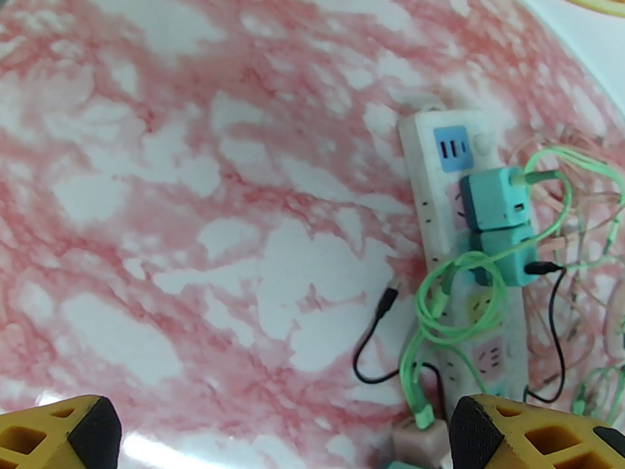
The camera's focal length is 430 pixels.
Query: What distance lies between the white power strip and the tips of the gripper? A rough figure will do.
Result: The gap between the jaw tips and the white power strip is about 26 centimeters.
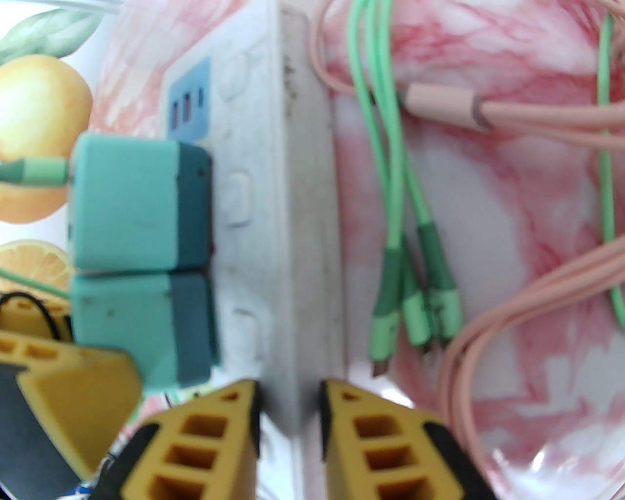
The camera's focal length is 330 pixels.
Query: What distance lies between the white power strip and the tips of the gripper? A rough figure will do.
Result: The gap between the jaw tips and the white power strip is about 8 centimeters.
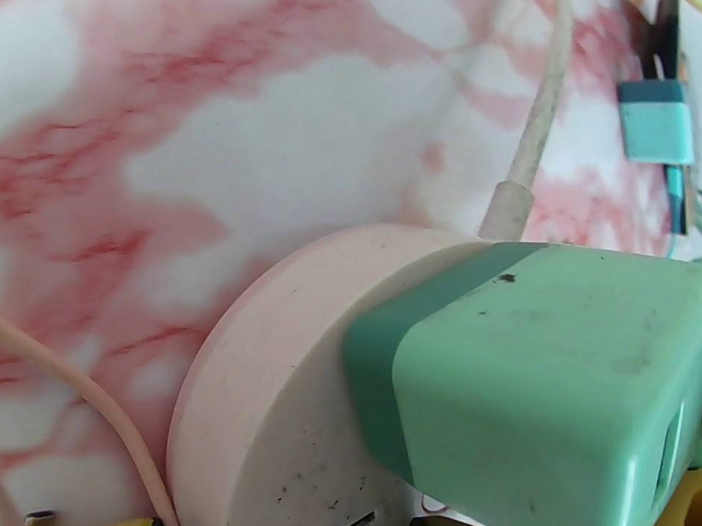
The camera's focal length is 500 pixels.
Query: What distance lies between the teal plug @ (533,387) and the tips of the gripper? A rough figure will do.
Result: The gap between the jaw tips and the teal plug @ (533,387) is about 7 centimeters.
